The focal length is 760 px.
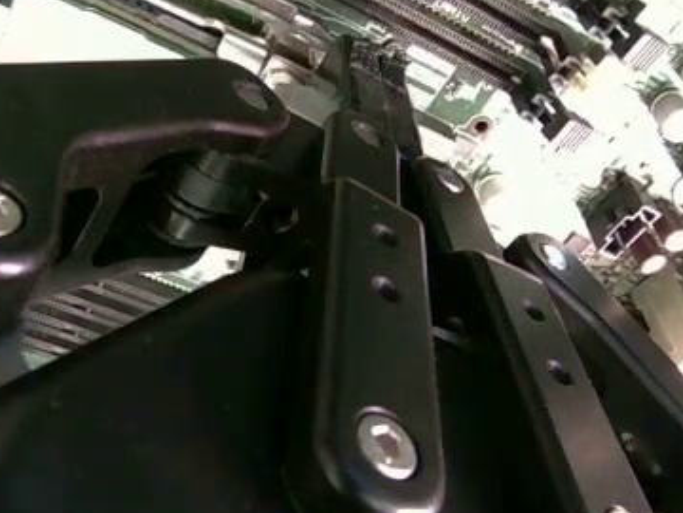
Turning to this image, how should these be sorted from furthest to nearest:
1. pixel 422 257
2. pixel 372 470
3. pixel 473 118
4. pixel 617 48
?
pixel 473 118
pixel 617 48
pixel 422 257
pixel 372 470

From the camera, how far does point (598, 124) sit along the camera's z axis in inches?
5.82

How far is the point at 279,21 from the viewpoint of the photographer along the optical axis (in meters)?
0.147

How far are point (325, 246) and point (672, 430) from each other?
0.183 feet

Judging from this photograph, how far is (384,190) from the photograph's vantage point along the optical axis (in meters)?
0.115

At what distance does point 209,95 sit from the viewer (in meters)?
0.111

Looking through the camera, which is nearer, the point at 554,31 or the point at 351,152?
the point at 351,152

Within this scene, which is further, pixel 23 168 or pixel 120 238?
pixel 120 238

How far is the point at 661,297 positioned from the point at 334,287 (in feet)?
0.439

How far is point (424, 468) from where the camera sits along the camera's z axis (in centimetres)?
7.0

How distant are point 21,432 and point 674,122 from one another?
0.469 feet

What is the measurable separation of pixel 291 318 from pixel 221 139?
3.4 centimetres

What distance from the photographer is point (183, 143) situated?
4.09 inches

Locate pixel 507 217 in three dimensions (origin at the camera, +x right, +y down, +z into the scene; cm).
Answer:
(4.0, -0.9, 18.4)

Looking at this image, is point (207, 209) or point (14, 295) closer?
point (14, 295)

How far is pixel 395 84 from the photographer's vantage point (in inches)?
5.82

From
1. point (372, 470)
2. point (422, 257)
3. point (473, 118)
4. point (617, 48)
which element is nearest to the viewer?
point (372, 470)

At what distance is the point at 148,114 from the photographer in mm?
100

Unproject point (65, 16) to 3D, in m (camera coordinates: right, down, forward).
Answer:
(-0.052, -0.045, 0.137)

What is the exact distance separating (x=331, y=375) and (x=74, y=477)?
0.025m

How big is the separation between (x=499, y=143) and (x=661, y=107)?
3.4 cm

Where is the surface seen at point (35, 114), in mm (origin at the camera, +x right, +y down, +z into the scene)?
(-36, -17, 87)

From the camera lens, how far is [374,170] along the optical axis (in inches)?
4.67
